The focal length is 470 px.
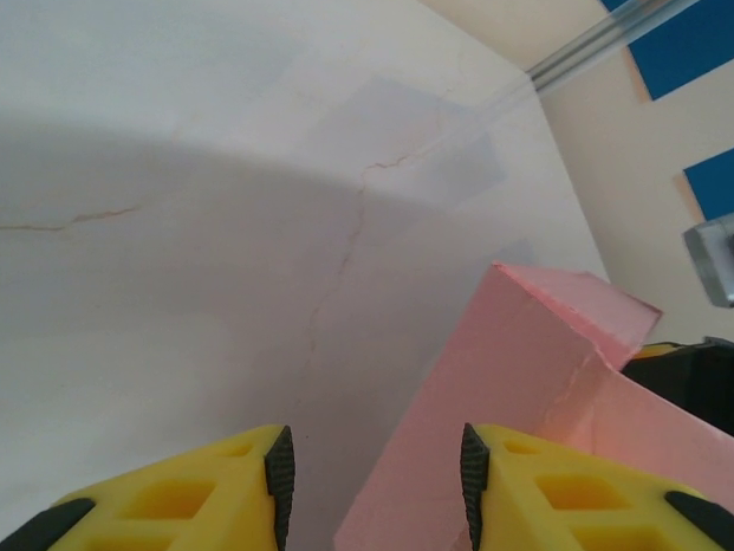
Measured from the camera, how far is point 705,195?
637 mm

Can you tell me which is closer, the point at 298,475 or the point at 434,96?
the point at 298,475

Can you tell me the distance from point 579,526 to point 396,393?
0.732 ft

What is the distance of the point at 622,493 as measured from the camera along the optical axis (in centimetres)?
6.3

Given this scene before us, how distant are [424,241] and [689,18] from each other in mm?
597

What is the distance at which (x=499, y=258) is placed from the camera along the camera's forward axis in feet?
1.423

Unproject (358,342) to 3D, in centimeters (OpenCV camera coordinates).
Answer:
(-0.5, 3.9, 27.0)

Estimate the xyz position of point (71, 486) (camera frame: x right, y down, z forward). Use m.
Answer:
(-0.098, 0.070, 0.154)

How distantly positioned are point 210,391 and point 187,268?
0.056 metres

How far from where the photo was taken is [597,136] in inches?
28.40

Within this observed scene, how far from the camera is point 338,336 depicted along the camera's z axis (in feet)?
0.854

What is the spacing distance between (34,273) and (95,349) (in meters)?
0.034

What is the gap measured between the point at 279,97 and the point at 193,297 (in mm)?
151

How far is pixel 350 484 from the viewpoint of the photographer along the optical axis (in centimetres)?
23.2

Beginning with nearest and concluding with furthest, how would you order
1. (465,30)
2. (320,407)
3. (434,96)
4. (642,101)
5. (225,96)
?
(320,407) < (225,96) < (434,96) < (465,30) < (642,101)

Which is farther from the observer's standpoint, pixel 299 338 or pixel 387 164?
pixel 387 164

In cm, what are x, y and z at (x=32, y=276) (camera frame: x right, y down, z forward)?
(-12.0, 0.0, 16.7)

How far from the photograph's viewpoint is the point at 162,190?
0.214 meters

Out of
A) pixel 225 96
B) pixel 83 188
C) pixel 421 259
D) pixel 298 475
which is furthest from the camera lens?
pixel 421 259

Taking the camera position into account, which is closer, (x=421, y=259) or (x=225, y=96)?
(x=225, y=96)

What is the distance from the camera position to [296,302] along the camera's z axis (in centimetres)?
24.7

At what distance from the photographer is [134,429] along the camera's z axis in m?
0.173

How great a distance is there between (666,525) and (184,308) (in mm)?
188
